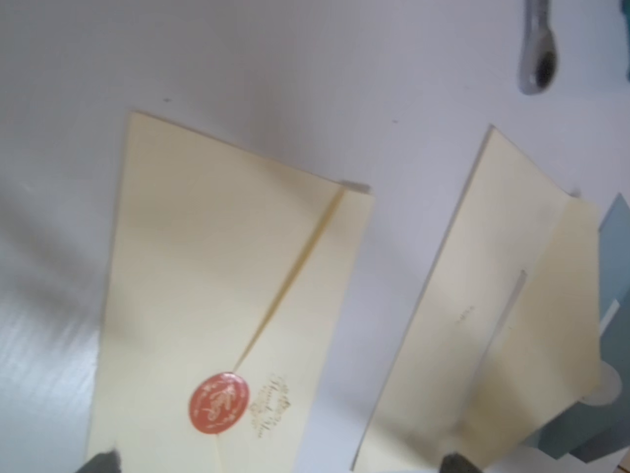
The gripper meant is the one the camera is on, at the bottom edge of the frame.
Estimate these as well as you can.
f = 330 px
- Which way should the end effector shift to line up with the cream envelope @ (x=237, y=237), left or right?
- Easy: left.
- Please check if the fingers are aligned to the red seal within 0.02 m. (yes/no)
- no
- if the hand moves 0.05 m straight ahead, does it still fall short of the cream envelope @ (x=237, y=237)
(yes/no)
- yes
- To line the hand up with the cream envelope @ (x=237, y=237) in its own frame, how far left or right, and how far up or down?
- It's 0.018 m to the left and 0.041 m up.
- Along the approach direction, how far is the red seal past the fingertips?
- 0.058 m.
